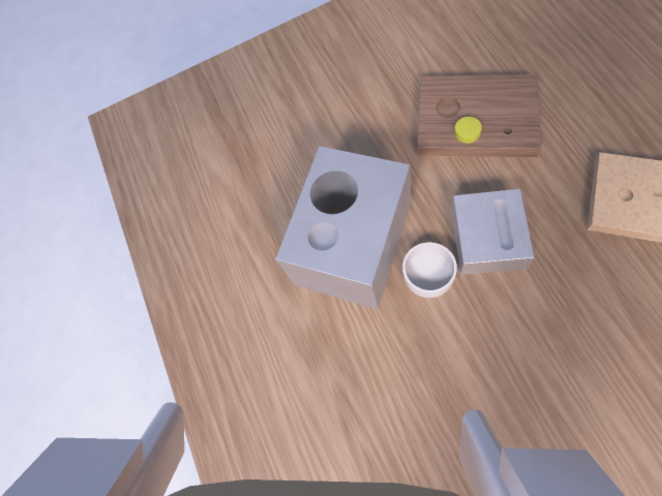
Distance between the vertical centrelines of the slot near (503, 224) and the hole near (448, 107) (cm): 15.1
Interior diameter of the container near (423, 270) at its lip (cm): 4.5
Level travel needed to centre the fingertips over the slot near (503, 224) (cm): 21.9
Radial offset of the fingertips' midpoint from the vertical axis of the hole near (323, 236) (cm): 17.3
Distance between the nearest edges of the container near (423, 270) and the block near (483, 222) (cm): 0.5
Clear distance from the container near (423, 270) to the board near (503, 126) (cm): 10.8
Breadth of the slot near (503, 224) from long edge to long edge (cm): 1.2
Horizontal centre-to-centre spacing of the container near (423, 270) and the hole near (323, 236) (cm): 9.3
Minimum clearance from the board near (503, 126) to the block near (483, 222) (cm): 5.4
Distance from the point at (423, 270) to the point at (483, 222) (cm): 7.2
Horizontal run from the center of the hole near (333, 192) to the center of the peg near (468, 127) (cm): 16.0
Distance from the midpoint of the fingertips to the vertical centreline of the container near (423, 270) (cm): 15.9
